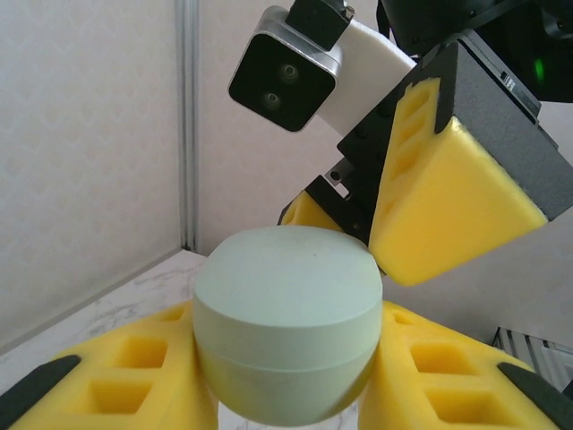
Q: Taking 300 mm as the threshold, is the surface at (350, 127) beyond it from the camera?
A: nope
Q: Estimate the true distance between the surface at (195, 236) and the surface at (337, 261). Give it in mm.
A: About 869 mm apart.
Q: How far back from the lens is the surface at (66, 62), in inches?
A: The camera is 20.8 in from the surface at (66, 62).
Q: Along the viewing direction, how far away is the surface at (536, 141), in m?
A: 0.096 m, roughly.
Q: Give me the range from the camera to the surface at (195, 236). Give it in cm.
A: I'd estimate 90.8 cm.
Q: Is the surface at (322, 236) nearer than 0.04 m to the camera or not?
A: nope
